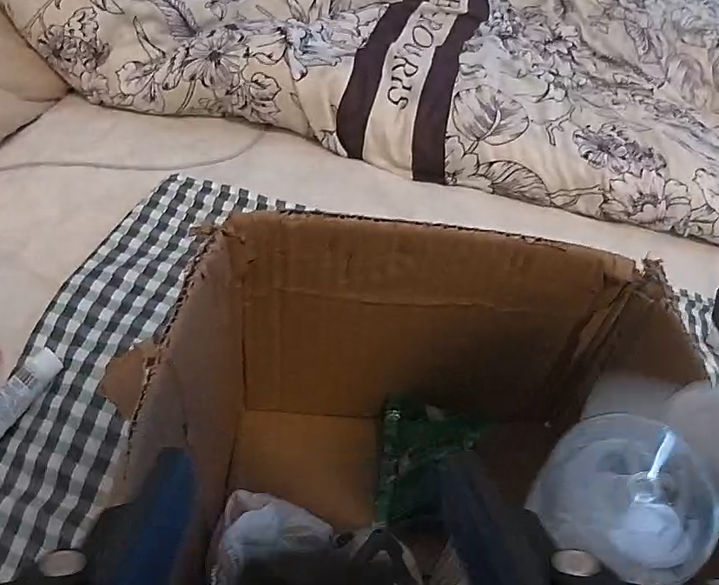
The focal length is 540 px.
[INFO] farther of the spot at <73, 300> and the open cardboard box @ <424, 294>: The spot at <73, 300>
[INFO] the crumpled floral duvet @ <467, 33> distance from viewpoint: 68 cm
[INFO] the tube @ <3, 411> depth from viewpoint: 29 cm
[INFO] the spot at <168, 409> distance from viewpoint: 17 cm
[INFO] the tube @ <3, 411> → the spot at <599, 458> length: 34 cm
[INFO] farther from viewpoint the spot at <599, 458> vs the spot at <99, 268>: The spot at <99, 268>
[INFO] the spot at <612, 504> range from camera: 11 cm
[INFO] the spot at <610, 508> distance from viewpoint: 11 cm
